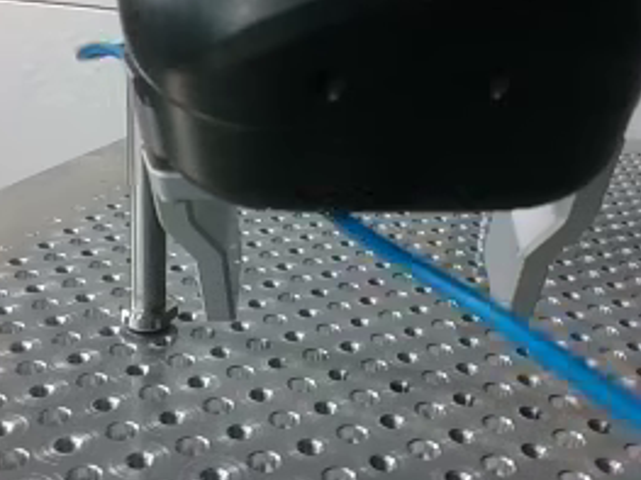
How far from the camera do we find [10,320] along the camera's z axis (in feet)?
0.823

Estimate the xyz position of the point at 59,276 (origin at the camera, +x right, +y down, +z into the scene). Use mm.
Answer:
(-101, 14, 287)

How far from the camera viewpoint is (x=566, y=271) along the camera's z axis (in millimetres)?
339

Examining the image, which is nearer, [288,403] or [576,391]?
[288,403]

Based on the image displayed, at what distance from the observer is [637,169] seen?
0.542 m

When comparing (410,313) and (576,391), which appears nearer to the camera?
(576,391)

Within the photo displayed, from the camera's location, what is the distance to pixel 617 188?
1.598 ft

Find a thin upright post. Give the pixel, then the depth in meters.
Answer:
(145, 244), 0.242 meters

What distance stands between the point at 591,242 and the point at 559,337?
0.120 metres

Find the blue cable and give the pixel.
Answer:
[620,395]

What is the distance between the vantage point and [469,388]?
0.770ft

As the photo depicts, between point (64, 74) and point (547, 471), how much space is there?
1208 mm

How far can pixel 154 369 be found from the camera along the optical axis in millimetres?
230

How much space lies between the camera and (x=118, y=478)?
0.592 feet

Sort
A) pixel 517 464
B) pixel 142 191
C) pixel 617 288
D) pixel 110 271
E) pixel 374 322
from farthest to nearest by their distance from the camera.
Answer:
pixel 617 288 → pixel 110 271 → pixel 374 322 → pixel 142 191 → pixel 517 464

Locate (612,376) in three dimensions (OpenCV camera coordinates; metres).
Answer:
(0.099, 0.046, 0.250)

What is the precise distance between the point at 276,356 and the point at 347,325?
0.119 ft

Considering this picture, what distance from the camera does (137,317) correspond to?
0.250 metres

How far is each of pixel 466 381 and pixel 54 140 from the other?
47.18 inches
